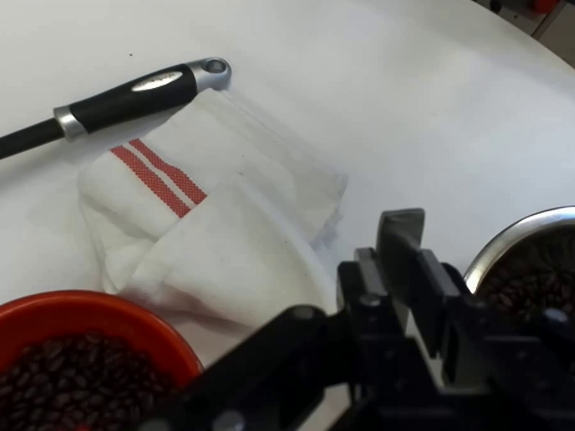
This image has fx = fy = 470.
- Estimate the white cloth's real width, not how big it looks in the image. (in cm) Round it.
- 16cm
- Say the depth of the white cloth. (in cm) Round it.
- 29cm
- I want to know how far the black serving spoon is from the camera. (in cm) Round it.
- 33cm
